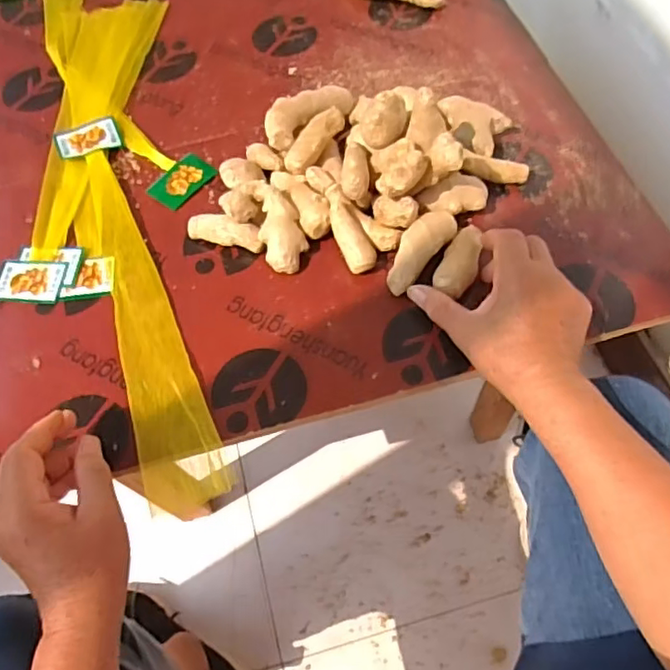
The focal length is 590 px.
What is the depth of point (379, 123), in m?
0.49
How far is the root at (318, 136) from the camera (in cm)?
52.4
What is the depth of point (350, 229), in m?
0.48
